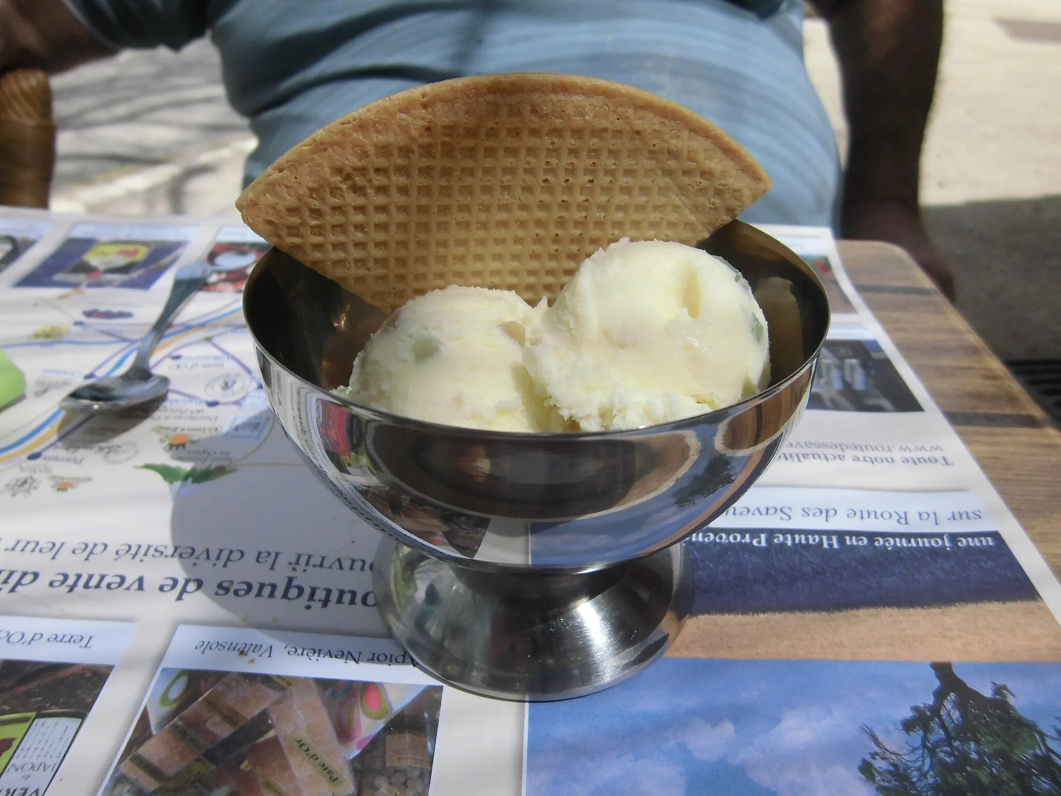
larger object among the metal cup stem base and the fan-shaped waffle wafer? The fan-shaped waffle wafer.
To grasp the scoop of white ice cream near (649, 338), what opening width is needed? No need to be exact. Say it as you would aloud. Five centimetres.
